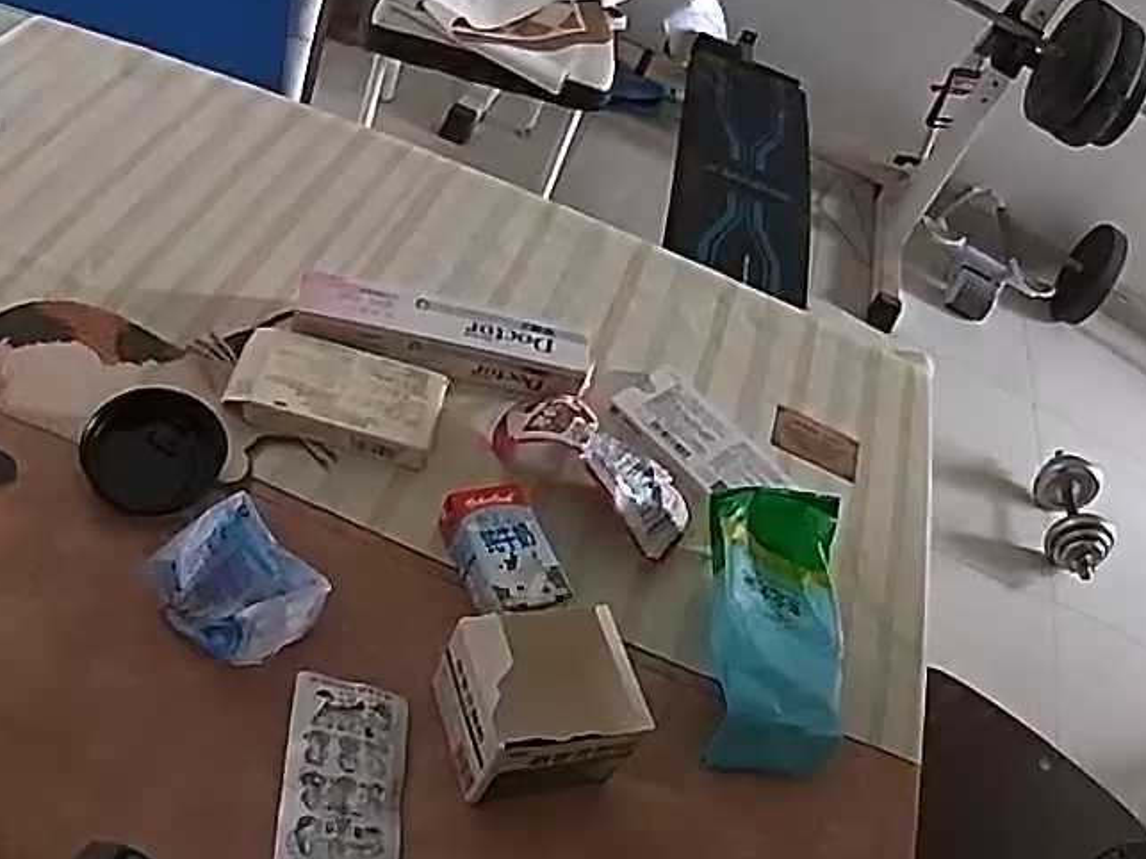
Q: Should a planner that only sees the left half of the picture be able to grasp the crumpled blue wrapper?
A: yes
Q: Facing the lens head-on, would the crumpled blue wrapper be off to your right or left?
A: right
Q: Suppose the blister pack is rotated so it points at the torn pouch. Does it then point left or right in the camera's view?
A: right
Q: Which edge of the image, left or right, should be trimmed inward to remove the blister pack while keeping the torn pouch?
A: left
